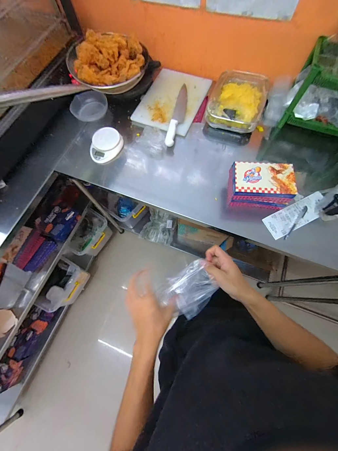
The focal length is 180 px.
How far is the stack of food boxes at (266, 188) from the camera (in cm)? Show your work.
Edges: (227, 186), (296, 186)
True size across the line of sight: about 22.7 cm
Apparent size = 296 - 227 = 69 px
Depth = focal length * true size / apparent size = 180 * 22.7 / 69 = 59.2 cm
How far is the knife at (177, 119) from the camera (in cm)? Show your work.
Edges: (185, 85), (167, 147)
True size across the line of sight: about 26.9 cm
Apparent size = sqrt((185 - 167)^2 + (147 - 85)^2) = 65 px
Depth = focal length * true size / apparent size = 180 * 26.9 / 65 = 74.5 cm
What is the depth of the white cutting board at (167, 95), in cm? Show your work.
Edges: (130, 119), (211, 80)
True size across the line of sight: about 39.8 cm
Apparent size = sqrt((211 - 130)^2 + (119 - 80)^2) = 90 px
Depth = focal length * true size / apparent size = 180 * 39.8 / 90 = 79.6 cm
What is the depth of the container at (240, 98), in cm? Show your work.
Edges: (243, 71), (230, 131)
True size across the line of sight: about 25.8 cm
Apparent size = sqrt((243 - 230)^2 + (131 - 71)^2) = 61 px
Depth = focal length * true size / apparent size = 180 * 25.8 / 61 = 76.1 cm
